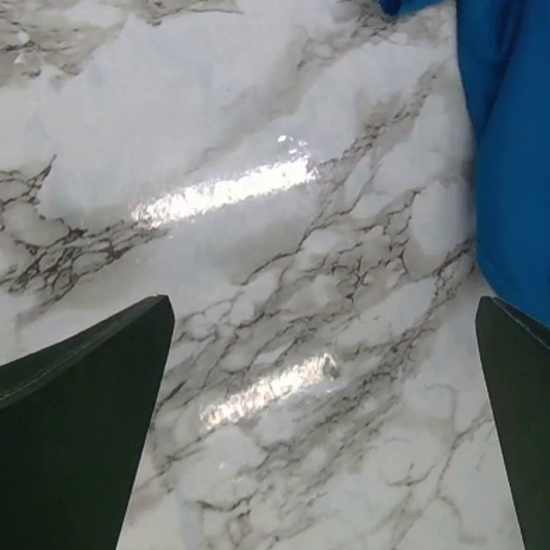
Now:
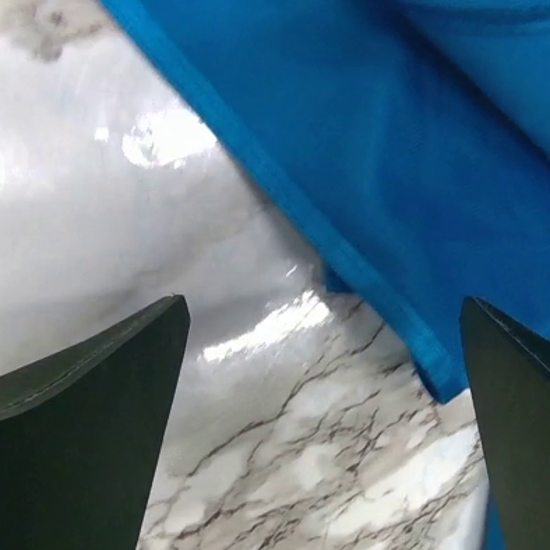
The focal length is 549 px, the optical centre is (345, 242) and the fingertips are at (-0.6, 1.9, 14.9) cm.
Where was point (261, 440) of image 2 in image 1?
[287, 267]
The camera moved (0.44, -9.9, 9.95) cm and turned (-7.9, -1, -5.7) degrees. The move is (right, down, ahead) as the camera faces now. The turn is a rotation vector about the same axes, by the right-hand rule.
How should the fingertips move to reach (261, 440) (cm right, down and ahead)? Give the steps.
Same point in image 1: (287, 267)
Lens distortion: small
With the camera's turn undone = (287, 267) rotated by (7.9, 1, 5.7) degrees = (298, 186)
Disparity in y = 186 - 440 = -254 px
Pixels from centre = 186 - 242 = -56 px
Depth = (focal length · move down - pixels from centre · move ahead) / disparity = (549 · (-9.9) - (-56) · 9.95) / (-254) = (-5435.1 - (-557.2)) / (-254) = -4877.9 / (-254) = 19.2 cm
Right of the camera = (x - centre x) · depth / focal length = (261 - 345) · 19.2 / 549 = -2.9 cm
Down from the camera = (y - centre y) · depth / focal length = (440 - 242) · 19.2 / 549 = 6.9 cm
From the fingertips = (right, down, depth) - fingertips = (-2.9, 6.9, 19.2) - (-0.6, 1.9, 14.9) = (-2.3, 5.0, 4.3) cm
Is that point where the fingertips would close? no
